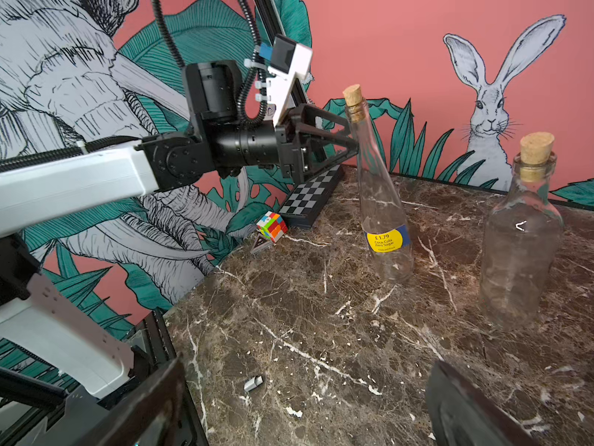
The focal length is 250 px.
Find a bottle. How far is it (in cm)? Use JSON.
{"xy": [384, 228], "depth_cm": 39.9}
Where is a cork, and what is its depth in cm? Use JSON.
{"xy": [535, 144], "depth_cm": 21.4}
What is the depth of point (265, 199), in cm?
86.4
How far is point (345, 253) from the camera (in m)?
0.589
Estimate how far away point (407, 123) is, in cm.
62.4
